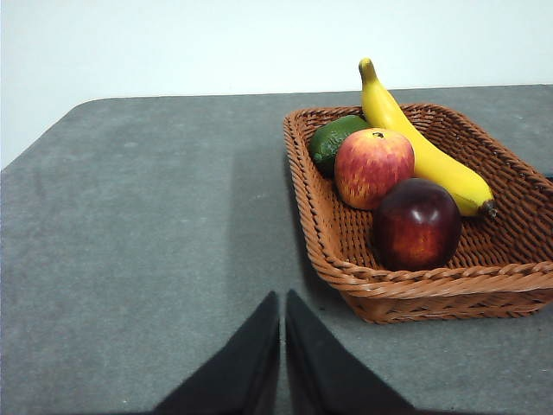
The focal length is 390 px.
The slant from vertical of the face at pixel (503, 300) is 17°.
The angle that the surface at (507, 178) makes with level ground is 64°.
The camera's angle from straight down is 57°.
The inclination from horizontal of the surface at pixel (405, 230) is 77°.
